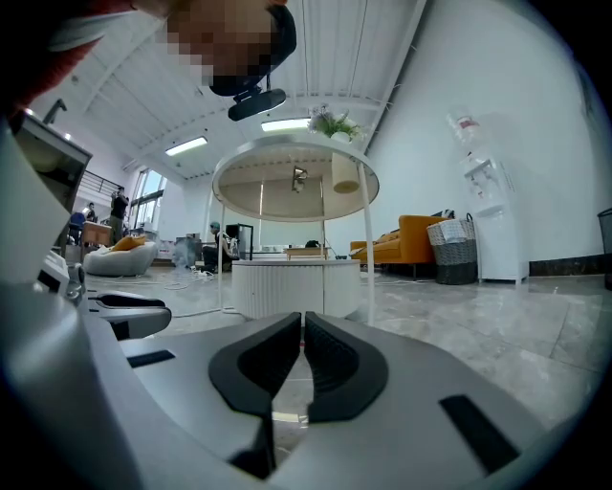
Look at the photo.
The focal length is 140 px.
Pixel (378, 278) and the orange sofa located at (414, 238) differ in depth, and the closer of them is the orange sofa located at (414, 238).
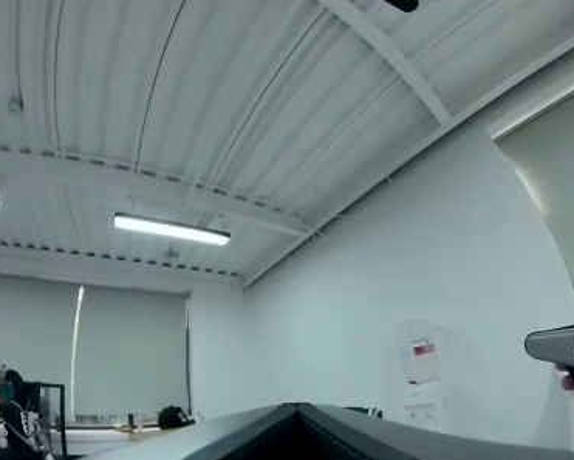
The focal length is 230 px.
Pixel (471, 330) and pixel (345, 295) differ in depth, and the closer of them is pixel (471, 330).
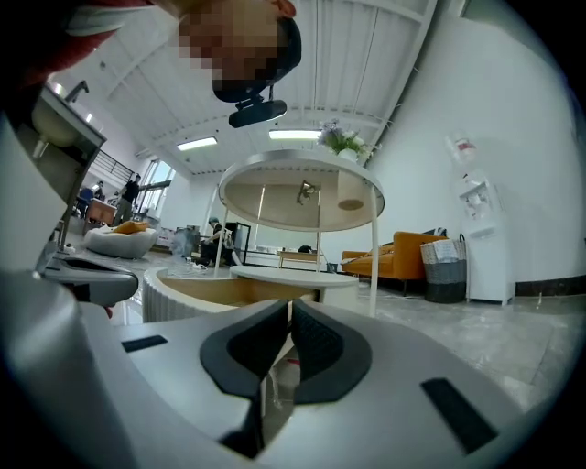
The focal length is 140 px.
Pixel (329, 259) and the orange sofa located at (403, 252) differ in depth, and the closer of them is the orange sofa located at (403, 252).
